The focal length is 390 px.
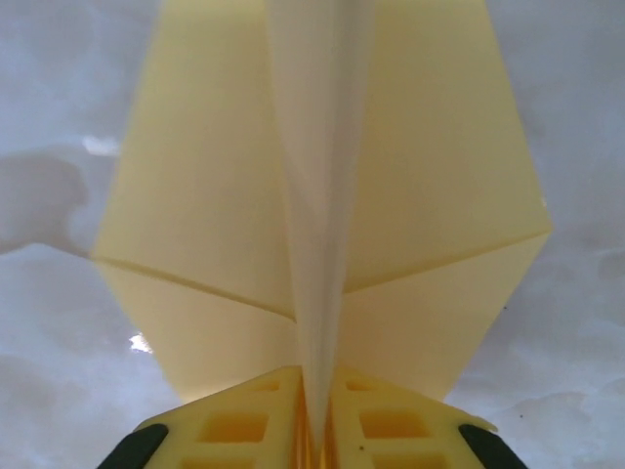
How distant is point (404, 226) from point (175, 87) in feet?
0.215

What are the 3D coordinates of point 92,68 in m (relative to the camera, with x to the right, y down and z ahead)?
(-0.052, -0.040, 0.089)

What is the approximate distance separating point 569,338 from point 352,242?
0.065m

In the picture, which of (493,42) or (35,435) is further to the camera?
(35,435)

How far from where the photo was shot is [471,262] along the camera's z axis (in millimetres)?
99

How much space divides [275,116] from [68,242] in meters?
0.063

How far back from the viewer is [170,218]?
0.325 ft

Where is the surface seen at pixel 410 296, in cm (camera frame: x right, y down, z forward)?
(2.6, 1.5, 10.1)

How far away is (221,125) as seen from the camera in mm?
95

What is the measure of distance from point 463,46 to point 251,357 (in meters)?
0.095

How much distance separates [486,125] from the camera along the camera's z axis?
0.091 metres

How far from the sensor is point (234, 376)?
0.359 feet

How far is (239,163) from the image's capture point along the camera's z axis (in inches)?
3.80

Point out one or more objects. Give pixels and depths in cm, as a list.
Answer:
- wings (196,195): 9.8 cm

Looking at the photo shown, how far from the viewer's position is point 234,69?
9.2 cm

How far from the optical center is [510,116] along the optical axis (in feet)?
0.297
